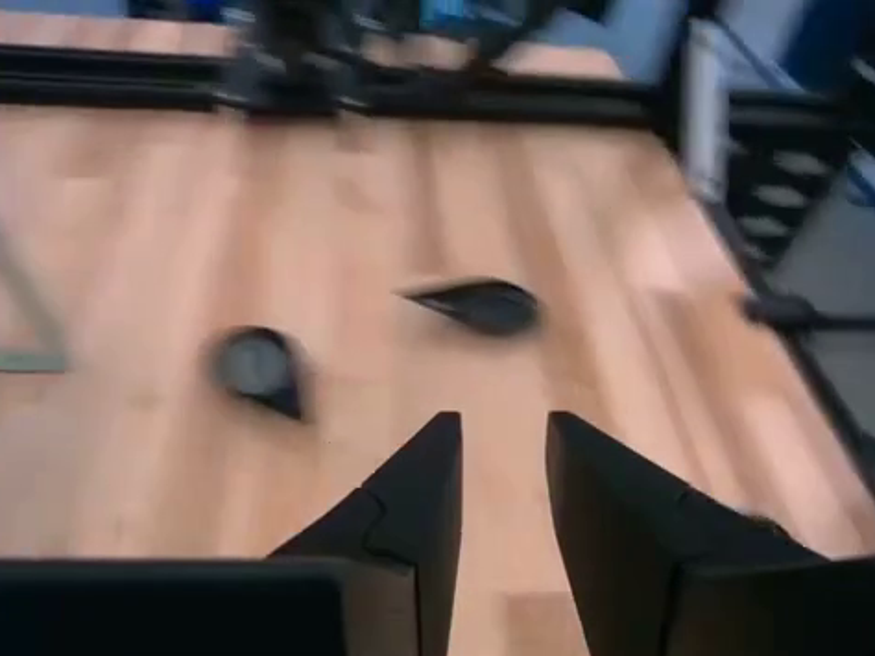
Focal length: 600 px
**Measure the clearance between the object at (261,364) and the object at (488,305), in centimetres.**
about 8.4 centimetres

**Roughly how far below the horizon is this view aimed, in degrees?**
about 48°

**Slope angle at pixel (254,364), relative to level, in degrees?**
about 8°

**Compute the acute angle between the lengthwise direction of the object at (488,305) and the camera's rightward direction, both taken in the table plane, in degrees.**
about 2°

